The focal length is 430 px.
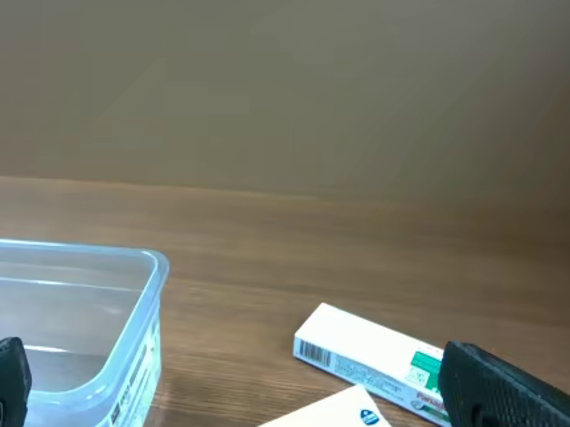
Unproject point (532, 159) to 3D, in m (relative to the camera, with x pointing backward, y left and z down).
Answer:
(-0.601, -0.329, -0.073)

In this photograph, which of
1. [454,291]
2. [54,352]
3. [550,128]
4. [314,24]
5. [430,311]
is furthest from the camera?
[550,128]

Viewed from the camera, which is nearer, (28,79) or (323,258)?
(323,258)

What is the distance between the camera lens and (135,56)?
560 mm

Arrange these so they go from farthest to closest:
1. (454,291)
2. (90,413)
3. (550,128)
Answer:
(550,128) > (454,291) > (90,413)

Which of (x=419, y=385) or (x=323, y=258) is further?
(x=323, y=258)

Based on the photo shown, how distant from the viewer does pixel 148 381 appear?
11.16 inches

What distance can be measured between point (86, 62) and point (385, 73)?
0.405 m

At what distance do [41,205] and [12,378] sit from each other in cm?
56.4

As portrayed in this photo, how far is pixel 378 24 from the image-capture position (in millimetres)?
531

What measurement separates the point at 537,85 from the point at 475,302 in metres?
0.306

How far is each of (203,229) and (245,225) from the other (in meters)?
0.054

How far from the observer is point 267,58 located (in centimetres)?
55.5

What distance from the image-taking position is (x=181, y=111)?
0.593m

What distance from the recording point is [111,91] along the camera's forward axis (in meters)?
0.585

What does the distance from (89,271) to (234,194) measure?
349 millimetres

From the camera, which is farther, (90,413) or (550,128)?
(550,128)

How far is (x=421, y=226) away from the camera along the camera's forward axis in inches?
22.19

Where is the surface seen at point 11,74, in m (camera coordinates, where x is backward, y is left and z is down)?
(-0.580, 0.397, -0.201)

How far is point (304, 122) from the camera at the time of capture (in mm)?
592

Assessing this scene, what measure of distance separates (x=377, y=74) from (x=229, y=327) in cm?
37.2

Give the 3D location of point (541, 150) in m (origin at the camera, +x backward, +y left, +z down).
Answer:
(-0.594, -0.337, -0.084)

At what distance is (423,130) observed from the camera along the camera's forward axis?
590 mm
